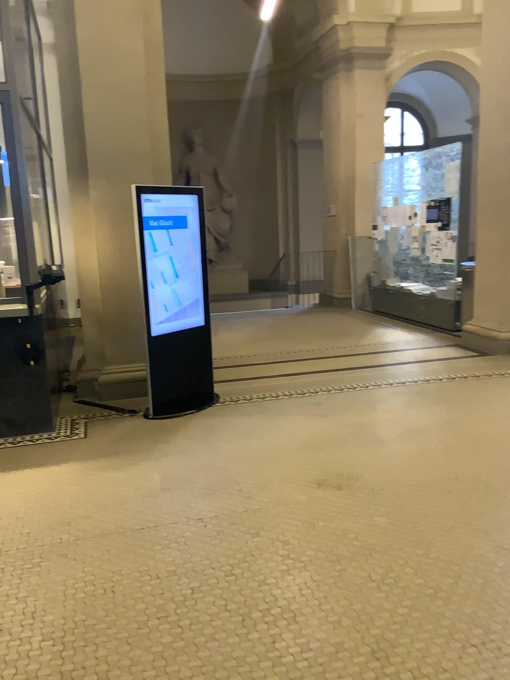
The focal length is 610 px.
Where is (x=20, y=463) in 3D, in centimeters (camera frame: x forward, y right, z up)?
(396, -153, -80)

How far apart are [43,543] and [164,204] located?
279 centimetres

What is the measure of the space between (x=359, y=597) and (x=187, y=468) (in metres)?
1.62

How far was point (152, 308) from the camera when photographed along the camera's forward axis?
4753mm

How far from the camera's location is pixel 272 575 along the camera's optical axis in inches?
103

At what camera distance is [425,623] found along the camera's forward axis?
2274 millimetres

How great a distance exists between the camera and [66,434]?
4473 mm

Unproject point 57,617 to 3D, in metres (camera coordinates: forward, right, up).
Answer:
(2.39, -0.77, -1.09)

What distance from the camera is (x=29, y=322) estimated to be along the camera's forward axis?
4487 mm

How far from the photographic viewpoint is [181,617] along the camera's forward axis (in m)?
2.36

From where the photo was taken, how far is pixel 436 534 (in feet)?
9.51

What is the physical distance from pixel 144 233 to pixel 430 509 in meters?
2.83

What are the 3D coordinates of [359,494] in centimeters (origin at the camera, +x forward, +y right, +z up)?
(336, 58, -85)

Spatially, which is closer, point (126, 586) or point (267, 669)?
point (267, 669)

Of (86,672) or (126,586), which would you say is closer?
(86,672)

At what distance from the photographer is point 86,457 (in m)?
4.04

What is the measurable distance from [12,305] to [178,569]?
8.33ft

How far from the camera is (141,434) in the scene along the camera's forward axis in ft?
14.6

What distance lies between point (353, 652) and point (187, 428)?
102 inches

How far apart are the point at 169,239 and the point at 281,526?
8.75 feet
